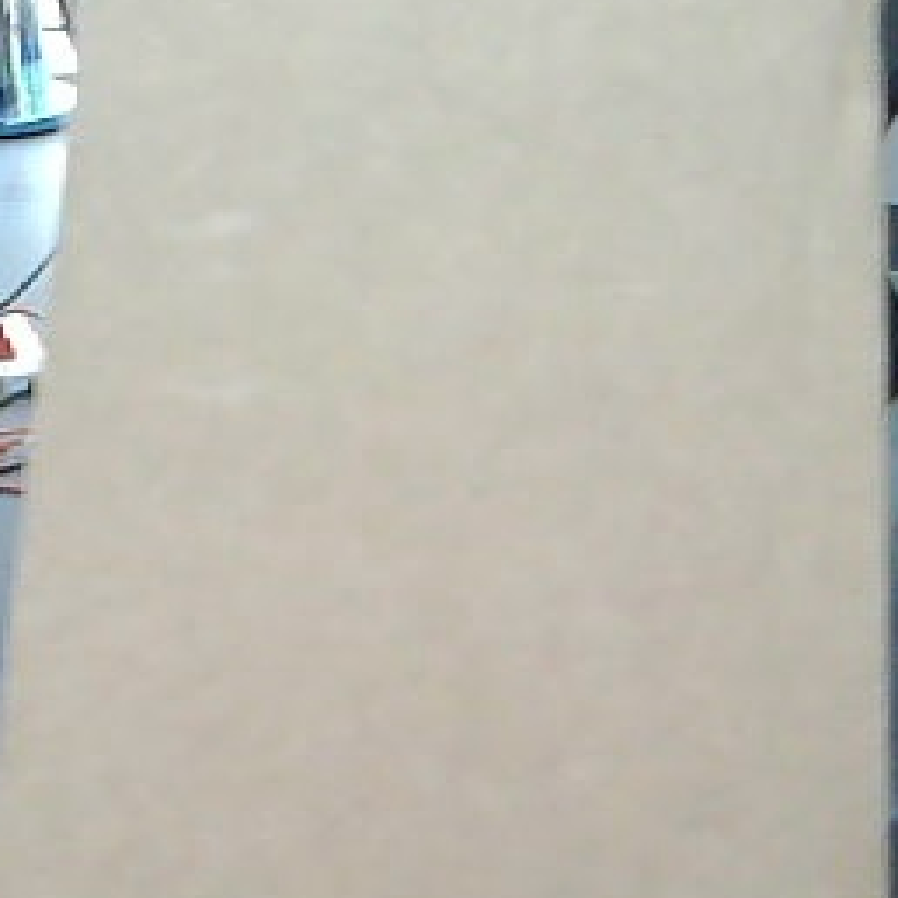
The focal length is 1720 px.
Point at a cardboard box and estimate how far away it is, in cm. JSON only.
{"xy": [443, 572], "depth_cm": 8.3}
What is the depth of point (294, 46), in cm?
8.9
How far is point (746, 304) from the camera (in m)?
0.09
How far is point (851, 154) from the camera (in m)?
0.09
